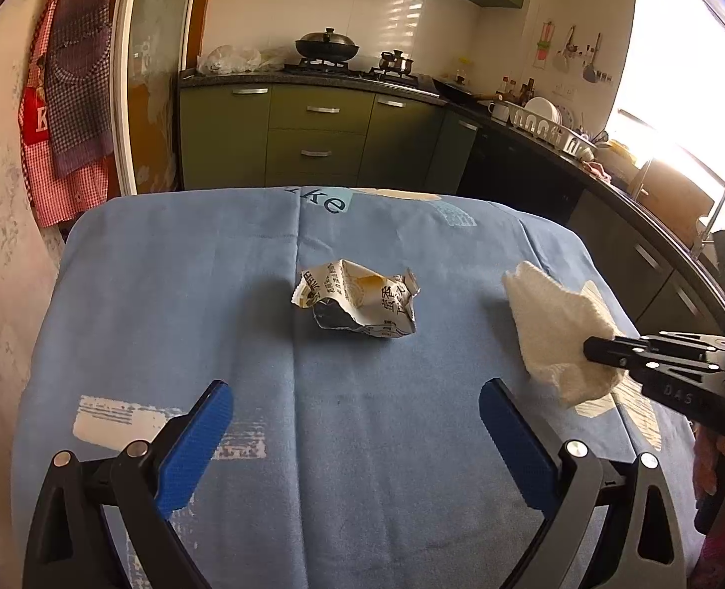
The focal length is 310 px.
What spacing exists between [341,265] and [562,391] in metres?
0.178

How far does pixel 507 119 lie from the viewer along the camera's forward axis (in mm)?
1251

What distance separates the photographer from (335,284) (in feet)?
0.598

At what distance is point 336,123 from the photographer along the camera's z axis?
125.0cm

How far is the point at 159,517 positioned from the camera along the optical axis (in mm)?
40

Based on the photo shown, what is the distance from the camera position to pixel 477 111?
1229 mm

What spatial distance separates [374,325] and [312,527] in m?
0.123

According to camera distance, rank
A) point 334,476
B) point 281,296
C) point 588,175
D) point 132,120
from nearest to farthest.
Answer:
point 334,476 → point 281,296 → point 132,120 → point 588,175

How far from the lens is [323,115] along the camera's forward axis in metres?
1.207

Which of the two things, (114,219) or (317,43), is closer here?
(114,219)

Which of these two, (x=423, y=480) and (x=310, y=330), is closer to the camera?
(x=423, y=480)

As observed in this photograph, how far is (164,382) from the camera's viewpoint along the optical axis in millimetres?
141

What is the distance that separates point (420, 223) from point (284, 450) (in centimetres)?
23.6

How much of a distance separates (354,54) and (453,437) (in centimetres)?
165.6

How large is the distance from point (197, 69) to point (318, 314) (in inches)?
61.41

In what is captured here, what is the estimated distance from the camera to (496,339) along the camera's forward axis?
0.720ft

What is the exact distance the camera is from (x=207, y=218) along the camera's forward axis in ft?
0.782

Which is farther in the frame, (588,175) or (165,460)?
(588,175)

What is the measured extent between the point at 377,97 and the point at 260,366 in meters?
1.423

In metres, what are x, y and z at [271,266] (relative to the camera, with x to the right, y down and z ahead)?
(-0.068, -0.021, 0.223)

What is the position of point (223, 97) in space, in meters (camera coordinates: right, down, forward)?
(-0.572, -0.829, 0.992)

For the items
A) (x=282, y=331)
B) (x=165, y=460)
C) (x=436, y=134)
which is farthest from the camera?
(x=436, y=134)

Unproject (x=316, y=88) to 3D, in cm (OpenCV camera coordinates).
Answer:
(-19.1, -89.6, 110.9)
